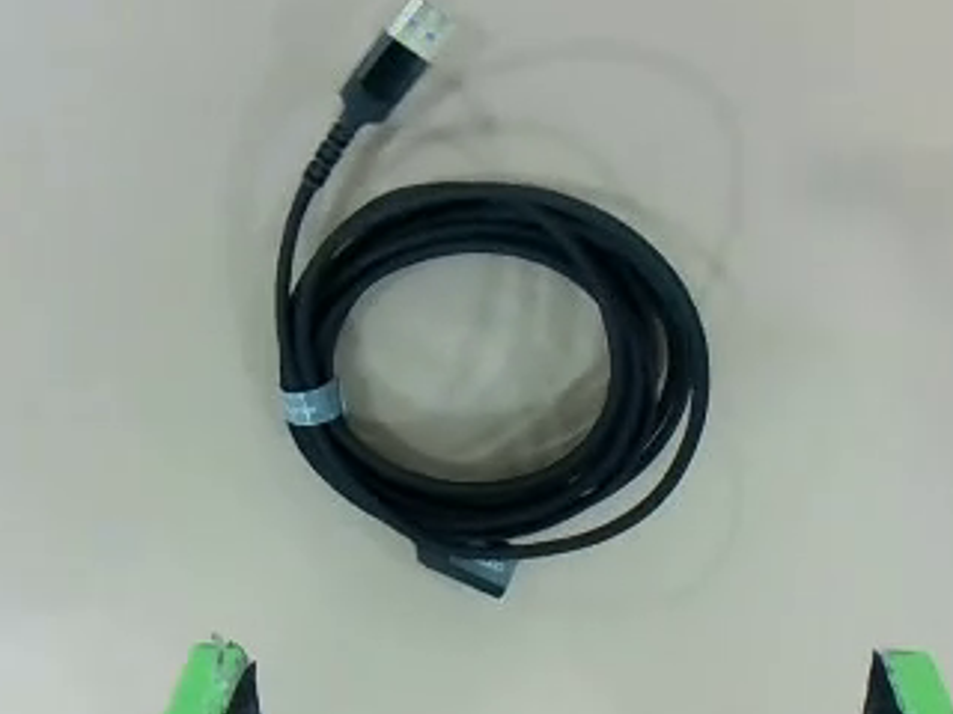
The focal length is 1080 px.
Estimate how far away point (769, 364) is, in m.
0.343
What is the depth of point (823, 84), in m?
0.310
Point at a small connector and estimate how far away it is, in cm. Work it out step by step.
Position in the image: (406, 49)
Endpoints: (346, 123), (439, 7)
Size in the image = √((439 - 346)² + (123 - 7)²) = 149 px
Physical size ≈ 3.9 cm
Distance = focal length · physical size / size in the image = 1080 · 3.9 / 149 = 28.3 cm
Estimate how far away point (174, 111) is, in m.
0.288
